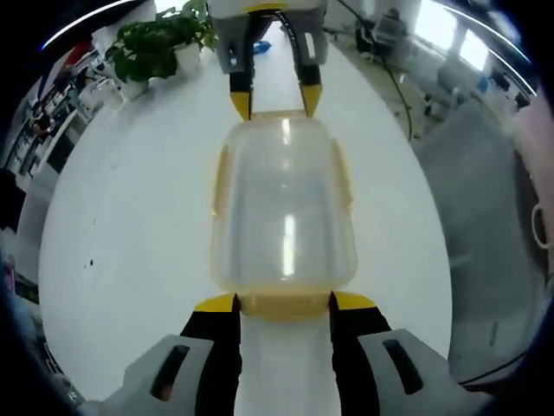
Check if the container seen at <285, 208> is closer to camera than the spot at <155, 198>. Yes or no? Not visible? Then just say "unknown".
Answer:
yes
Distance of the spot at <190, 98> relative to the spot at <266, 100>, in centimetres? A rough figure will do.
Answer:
around 20 centimetres
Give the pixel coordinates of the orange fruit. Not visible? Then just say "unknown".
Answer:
unknown
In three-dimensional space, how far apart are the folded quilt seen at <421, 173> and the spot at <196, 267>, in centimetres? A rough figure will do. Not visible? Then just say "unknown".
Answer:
unknown
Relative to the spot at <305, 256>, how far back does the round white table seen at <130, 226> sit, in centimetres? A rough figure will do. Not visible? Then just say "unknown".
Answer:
around 5 centimetres
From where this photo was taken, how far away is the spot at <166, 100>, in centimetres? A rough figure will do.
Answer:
around 35 centimetres
